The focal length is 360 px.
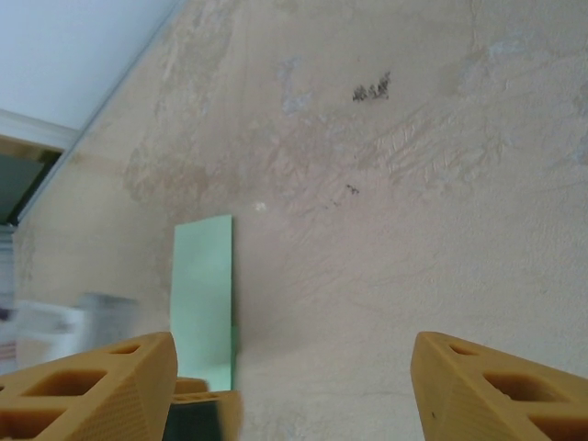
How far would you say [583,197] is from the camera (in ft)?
0.60

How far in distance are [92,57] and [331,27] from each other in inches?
16.64

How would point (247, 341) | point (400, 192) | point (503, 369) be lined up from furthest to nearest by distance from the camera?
point (247, 341) > point (400, 192) > point (503, 369)

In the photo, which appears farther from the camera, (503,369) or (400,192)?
(400,192)

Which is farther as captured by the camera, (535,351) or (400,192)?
(400,192)

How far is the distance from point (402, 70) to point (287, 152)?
111 mm

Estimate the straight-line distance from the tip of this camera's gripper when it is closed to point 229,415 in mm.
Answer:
159

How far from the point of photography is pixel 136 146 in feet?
1.55

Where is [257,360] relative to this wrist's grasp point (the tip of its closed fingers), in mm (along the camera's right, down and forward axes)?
(-30, 87, 213)

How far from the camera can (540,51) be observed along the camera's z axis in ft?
0.66

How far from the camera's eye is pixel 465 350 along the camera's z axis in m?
0.08

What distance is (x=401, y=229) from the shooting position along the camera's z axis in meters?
0.24

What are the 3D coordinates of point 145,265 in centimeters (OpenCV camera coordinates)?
(-17.4, 5.7, 42.9)

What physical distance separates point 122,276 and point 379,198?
35.8 cm

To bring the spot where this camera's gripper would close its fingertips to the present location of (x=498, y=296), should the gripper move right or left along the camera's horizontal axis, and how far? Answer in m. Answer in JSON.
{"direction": "right", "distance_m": 0.115}

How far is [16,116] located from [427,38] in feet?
2.14

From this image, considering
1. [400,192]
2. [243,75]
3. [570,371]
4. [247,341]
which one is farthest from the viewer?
[243,75]

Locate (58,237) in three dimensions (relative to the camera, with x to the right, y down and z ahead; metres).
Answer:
(-0.394, 0.032, 0.605)

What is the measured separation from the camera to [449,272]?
22.0 centimetres

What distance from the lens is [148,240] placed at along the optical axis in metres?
0.43

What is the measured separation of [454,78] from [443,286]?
131mm

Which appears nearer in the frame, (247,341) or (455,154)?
(455,154)

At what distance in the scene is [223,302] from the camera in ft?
1.11

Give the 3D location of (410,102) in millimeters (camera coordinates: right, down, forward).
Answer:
(81, -79, 246)

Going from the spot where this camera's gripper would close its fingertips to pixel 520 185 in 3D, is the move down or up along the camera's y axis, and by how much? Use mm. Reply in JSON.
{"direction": "up", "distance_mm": 52}

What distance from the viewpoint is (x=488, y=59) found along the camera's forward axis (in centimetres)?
21.8

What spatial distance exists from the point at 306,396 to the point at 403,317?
0.334 ft
